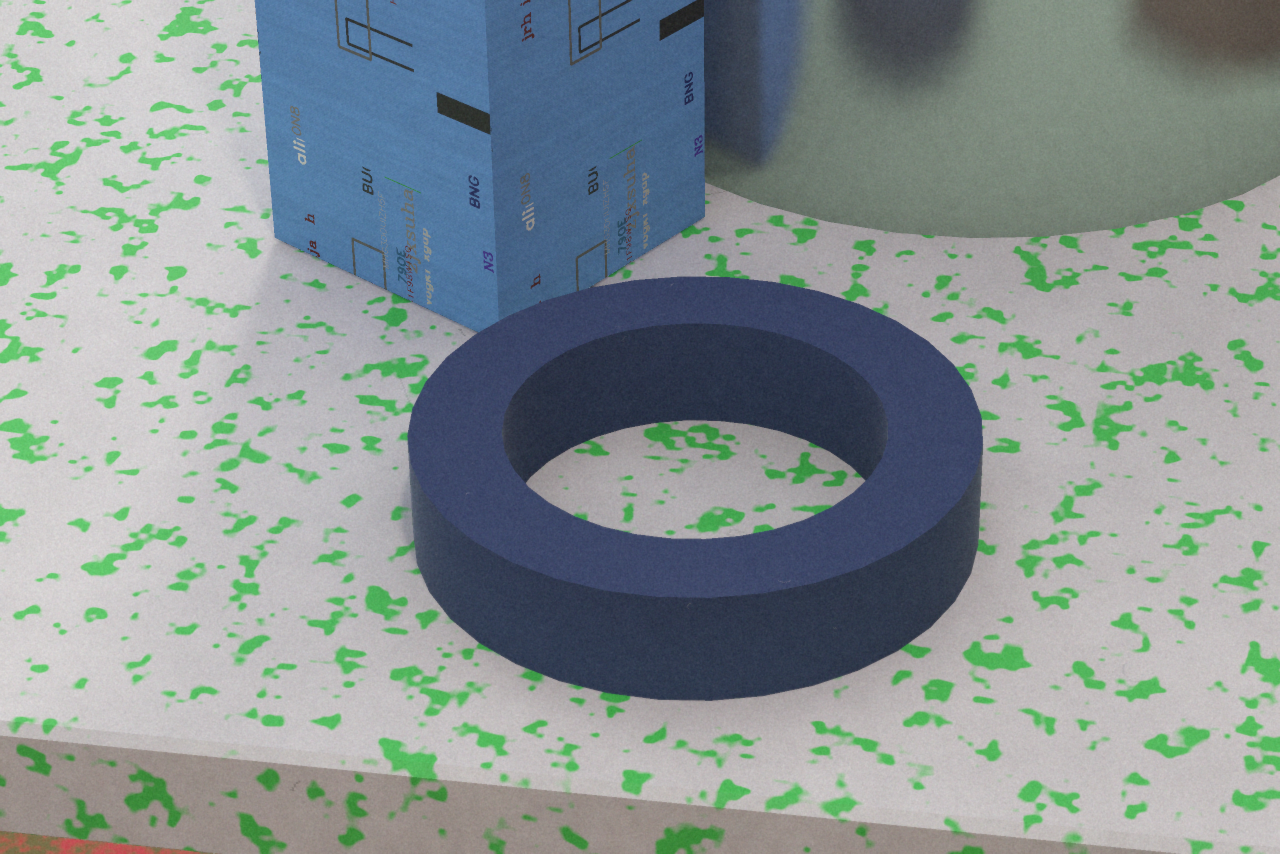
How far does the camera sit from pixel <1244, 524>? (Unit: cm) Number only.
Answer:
70.1
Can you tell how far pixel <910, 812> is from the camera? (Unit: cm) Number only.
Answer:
62.9
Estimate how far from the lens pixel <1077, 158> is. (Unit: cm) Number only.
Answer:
78.5
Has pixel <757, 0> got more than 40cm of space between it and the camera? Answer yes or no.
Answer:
Yes.
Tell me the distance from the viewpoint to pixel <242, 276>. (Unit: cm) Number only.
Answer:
78.6
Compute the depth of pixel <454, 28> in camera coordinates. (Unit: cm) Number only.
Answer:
72.4
